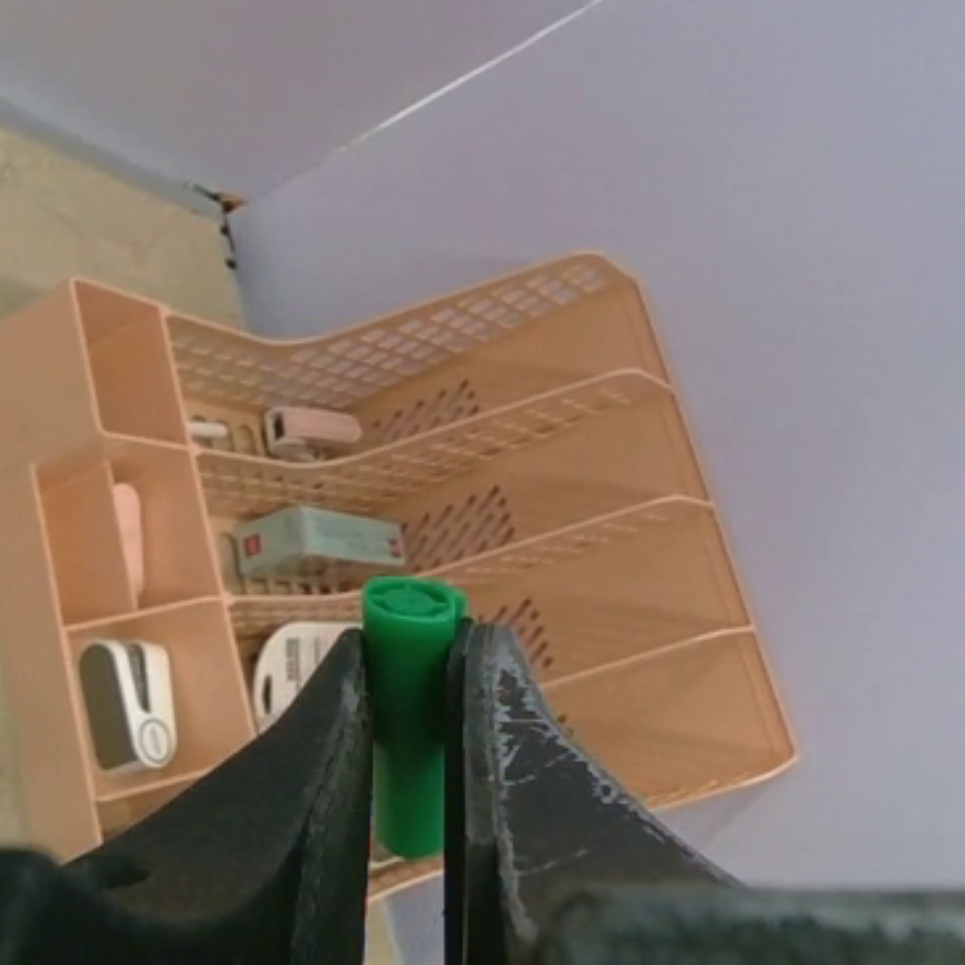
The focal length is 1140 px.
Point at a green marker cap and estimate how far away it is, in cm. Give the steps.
Pixel: (411, 609)
Edge pixels: (415, 580), (415, 857)
Apparent span = 857 - 580 = 277 px
Actual span ≈ 3.2 cm
Distance from the camera = focal length · actual span / apparent span = 1140 · 3.2 / 277 = 13.2 cm
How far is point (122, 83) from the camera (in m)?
0.73
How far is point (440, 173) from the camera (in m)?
0.85
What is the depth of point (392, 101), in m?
0.85
